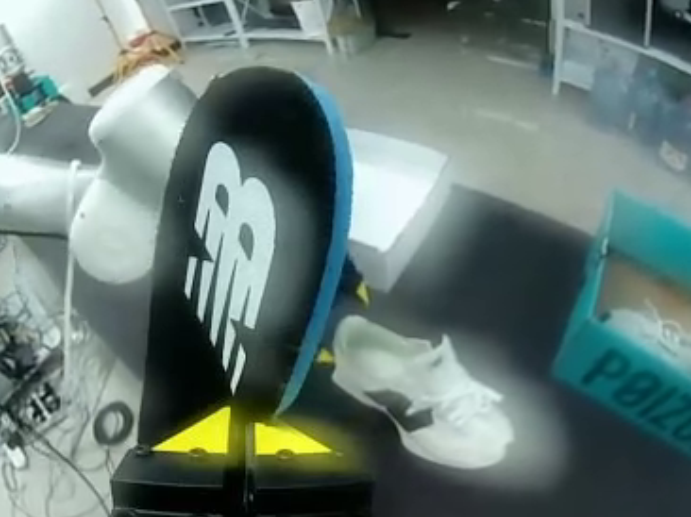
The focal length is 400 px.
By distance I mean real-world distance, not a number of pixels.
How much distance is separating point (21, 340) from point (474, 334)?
211.7cm

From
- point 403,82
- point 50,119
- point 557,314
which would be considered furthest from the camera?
point 403,82

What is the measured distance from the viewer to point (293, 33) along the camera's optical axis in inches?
132.41

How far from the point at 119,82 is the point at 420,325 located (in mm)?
4886

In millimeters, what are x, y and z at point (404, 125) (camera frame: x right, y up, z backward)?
(400, 822, -2397)

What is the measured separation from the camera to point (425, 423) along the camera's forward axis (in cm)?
46.9

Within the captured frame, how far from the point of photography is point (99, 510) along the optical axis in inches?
42.77

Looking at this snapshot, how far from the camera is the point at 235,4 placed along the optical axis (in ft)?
11.97

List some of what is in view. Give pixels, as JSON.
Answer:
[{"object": "black insole", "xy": [236, 251]}, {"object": "teal shoebox", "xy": [665, 355]}]

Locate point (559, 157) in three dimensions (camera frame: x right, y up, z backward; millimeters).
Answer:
(1286, 570, -2042)

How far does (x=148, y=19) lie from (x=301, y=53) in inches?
88.61

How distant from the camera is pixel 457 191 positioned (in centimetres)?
81.8

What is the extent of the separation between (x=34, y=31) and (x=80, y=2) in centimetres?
63.3

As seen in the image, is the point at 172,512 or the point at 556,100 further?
the point at 556,100

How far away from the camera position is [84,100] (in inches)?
145.92

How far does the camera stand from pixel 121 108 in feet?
0.86

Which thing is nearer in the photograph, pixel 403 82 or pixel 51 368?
pixel 51 368

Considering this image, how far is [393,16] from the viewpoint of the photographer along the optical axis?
3.81m
